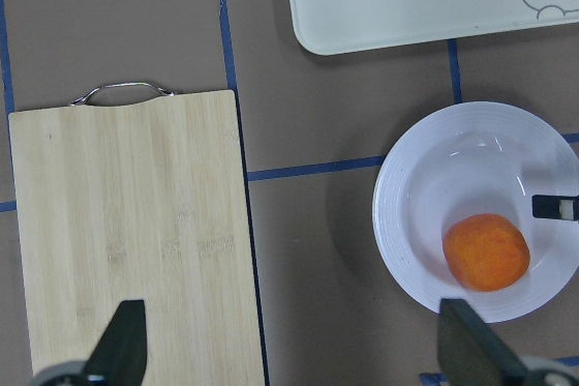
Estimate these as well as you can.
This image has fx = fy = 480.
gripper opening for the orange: 0.073 metres.
